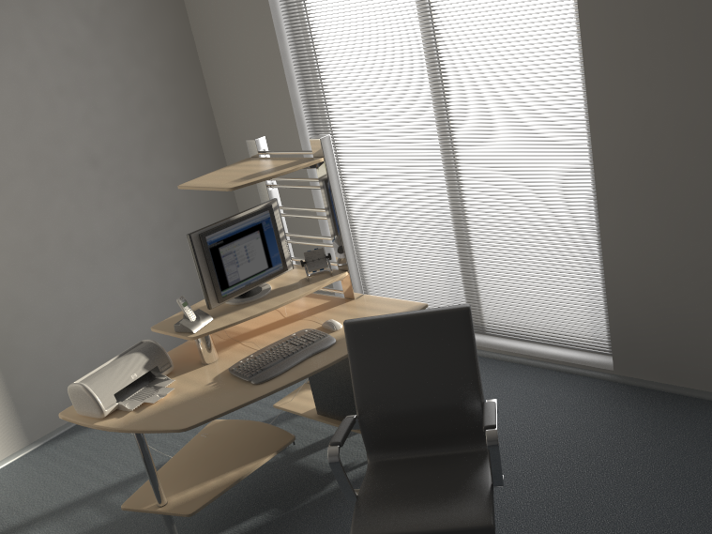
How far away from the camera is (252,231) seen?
3997mm

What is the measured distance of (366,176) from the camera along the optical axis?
5.14 m

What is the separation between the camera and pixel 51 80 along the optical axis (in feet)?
16.1

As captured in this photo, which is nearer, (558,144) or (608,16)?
(608,16)

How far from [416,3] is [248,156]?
1729 millimetres

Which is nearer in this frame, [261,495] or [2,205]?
[261,495]

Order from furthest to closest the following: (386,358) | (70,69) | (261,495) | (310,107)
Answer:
(310,107) > (70,69) > (261,495) > (386,358)

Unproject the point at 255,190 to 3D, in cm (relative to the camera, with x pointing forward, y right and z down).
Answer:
(579, -70, -53)

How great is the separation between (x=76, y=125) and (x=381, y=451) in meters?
2.98

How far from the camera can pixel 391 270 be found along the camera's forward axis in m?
5.30

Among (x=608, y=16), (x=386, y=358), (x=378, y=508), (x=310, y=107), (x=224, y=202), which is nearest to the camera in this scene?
(x=378, y=508)

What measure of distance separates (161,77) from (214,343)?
7.21 feet

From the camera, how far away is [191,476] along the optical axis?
3.81 meters

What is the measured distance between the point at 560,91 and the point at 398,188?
1.26 meters

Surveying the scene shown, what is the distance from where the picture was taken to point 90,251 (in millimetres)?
5171

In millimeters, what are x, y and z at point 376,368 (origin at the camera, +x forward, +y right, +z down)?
(3132, 78, 383)

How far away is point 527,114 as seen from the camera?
4.35 m

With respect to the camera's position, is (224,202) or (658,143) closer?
(658,143)

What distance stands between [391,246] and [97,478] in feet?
7.15

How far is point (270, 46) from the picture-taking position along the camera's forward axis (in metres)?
5.15

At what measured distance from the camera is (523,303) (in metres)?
4.69

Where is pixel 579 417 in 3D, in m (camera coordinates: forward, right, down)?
(4.12, 1.12, 0.75)

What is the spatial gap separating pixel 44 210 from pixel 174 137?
1.02m
